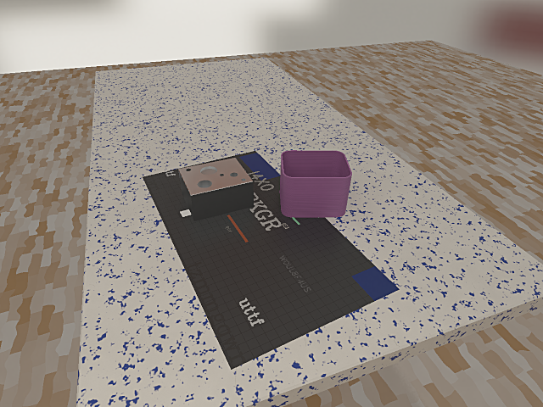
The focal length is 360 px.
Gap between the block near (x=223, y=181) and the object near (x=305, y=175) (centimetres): 4.1
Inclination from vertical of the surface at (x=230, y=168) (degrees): 89
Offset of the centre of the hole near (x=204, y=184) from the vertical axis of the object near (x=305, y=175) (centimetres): 15.9
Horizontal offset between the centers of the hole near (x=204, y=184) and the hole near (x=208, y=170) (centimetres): 3.7
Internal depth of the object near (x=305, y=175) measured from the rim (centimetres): 6.5
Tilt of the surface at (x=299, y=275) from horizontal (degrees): 0
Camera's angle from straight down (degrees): 54
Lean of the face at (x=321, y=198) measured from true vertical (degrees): 0
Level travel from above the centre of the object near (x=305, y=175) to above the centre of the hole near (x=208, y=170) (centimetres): 15.7
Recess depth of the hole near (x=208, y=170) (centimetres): 0.4
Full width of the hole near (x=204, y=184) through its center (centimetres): 2.1
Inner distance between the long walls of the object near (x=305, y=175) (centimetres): 7.6
